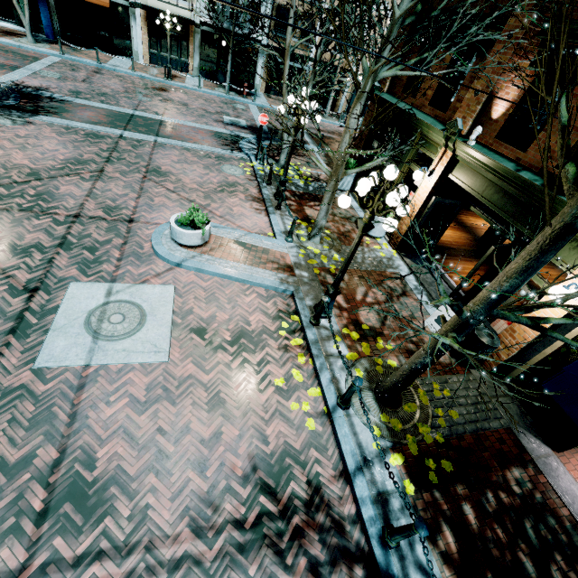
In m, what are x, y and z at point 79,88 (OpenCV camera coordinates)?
(-10.82, -10.35, 14.95)

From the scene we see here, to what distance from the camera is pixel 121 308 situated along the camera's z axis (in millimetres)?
5996

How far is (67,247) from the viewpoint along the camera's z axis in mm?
6852

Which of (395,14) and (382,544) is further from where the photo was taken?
(395,14)

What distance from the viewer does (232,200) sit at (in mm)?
10531

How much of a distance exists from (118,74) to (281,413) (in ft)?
77.8

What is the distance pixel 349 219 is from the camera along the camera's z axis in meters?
11.6

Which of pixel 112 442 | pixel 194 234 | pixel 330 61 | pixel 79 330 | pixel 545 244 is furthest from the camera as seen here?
pixel 330 61

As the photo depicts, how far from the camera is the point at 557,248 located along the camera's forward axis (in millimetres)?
3145

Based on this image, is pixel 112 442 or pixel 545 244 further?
pixel 112 442

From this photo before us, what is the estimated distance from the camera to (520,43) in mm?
6594

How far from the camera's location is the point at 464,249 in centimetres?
1210

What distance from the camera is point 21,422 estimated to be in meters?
4.20

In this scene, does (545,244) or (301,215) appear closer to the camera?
(545,244)

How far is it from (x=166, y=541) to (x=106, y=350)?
125 inches

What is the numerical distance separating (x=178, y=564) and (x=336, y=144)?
2164 cm

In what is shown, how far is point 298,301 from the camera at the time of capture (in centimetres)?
730

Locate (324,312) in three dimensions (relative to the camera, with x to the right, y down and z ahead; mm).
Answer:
(865, 580, 7004)

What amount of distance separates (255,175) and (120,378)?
10123 mm

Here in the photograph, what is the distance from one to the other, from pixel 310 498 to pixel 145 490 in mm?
2378

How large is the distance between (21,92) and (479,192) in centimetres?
1859

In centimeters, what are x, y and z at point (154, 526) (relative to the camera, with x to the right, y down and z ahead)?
(-175, 309, 376)

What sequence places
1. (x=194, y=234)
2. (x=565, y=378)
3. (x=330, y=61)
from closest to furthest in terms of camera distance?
(x=565, y=378), (x=194, y=234), (x=330, y=61)
